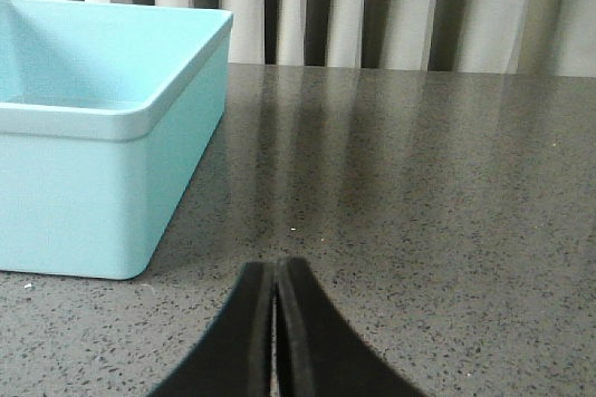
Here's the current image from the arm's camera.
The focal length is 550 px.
(1) Camera view: the blue box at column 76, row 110 left or right of the gripper?
a) right
b) left
Solution: b
(2) If we only count the gripper's forward direction, how far is the blue box from the fingertips?
a) 103 mm
b) 156 mm
Solution: b
